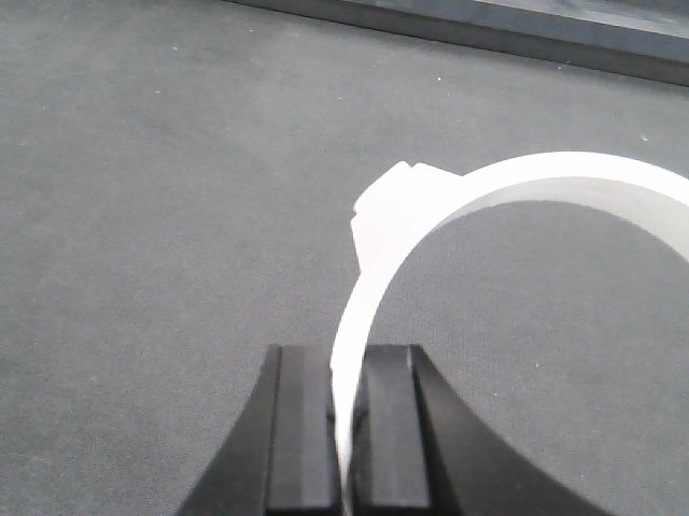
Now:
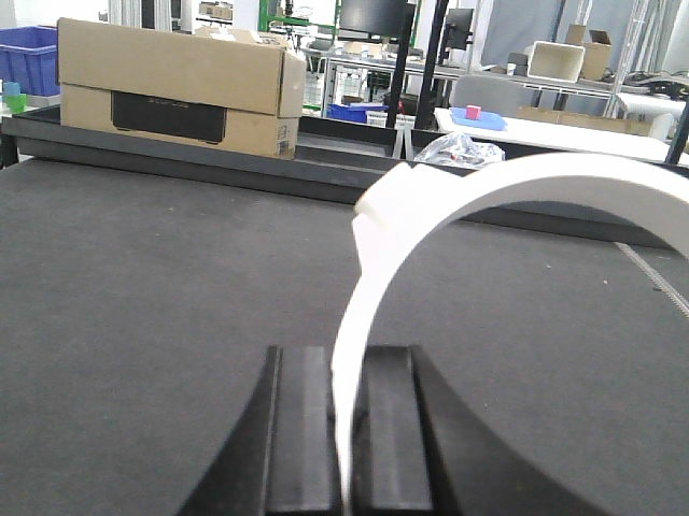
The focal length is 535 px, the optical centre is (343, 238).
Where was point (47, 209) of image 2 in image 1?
[28, 50]
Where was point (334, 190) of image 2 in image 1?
[378, 15]
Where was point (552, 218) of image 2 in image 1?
[663, 62]
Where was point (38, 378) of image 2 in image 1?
[18, 321]
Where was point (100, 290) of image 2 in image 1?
[89, 185]
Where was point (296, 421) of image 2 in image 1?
moved
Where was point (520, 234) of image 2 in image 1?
[615, 84]
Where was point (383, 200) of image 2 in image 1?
moved
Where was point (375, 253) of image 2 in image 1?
moved
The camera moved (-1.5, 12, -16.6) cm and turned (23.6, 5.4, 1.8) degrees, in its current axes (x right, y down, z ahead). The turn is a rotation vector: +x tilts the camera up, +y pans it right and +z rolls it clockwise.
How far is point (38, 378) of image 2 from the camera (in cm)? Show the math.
Same point in image 1: (18, 321)
Lens distortion: small
Without the rotation = (18, 321) rotated by (-23.6, -5.4, -1.8) degrees = (-118, 610)
Disparity in y = 610 - 378 = 232 px
Pixels from centre = 610 - 238 = 372 px
Depth = (focal length × move down - pixels from centre × move ahead) / disparity = (535 × 12 - 372 × (-16.6)) / 232 = (6420 - (-6175.2)) / 232 = 12595.2 / 232 = 54.3 cm
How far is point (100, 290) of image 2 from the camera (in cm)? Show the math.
Same point in image 1: (89, 185)
Lens distortion: small
Without the rotation = (89, 185) rotated by (-23.6, -5.4, -1.8) degrees = (11, 425)
Disparity in y = 425 - 290 = 135 px
Pixels from centre = 425 - 238 = 187 px
Depth = (focal length × move down - pixels from centre × move ahead) / disparity = (535 × 12 - 187 × (-16.6)) / 135 = (6420 - (-3104.2)) / 135 = 9524.2 / 135 = 70.5 cm
